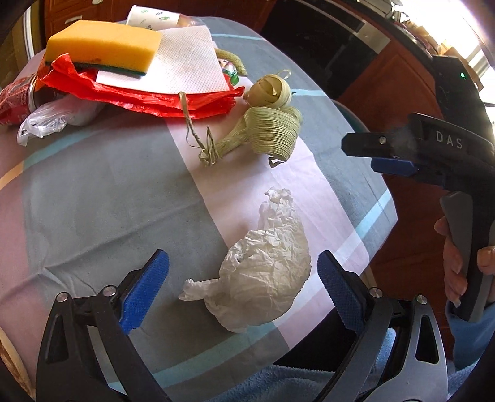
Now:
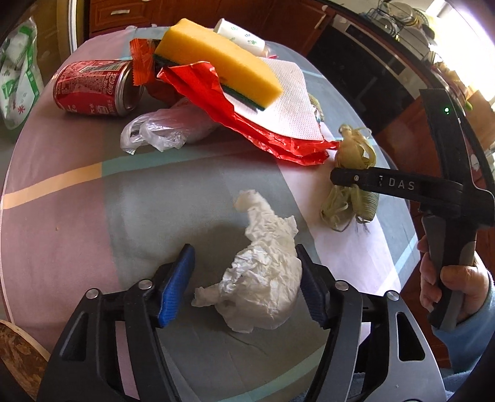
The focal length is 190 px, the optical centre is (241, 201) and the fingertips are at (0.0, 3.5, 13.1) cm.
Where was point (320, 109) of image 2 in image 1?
[240, 64]
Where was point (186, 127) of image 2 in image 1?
[65, 111]
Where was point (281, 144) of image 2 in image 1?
[166, 102]
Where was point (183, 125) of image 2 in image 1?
[62, 110]
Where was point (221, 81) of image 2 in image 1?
[95, 62]
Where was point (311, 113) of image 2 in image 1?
[217, 66]
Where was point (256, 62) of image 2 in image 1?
[135, 34]
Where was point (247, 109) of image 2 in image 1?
[126, 78]
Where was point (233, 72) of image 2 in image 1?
[103, 51]
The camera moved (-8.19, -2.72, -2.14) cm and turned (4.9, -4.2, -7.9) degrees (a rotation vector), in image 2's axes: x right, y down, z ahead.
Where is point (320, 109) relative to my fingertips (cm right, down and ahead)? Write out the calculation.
Same point in image 1: (240, 64)
Lens distortion: too large to triangulate
Depth by eye ≈ 25.2 cm
Right of the camera ≈ 12.2 cm
Down from the camera ≈ -14.3 cm
Offset = (right, down, depth) − fingertips = (12.2, -14.3, 25.2) − (0.0, 3.5, 13.1) = (12.2, -17.8, 12.1) cm
Between the fingers? no
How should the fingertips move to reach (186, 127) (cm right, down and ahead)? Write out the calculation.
Same point in image 1: (65, 111)
Lens distortion: too large to triangulate
Depth by eye ≈ 12.3 cm
Right of the camera ≈ -3.9 cm
Down from the camera ≈ -5.2 cm
Offset = (right, down, depth) − fingertips = (-3.9, -5.2, 12.3) − (0.0, 3.5, 13.1) = (-3.9, -8.7, -0.8) cm
Between the fingers? no
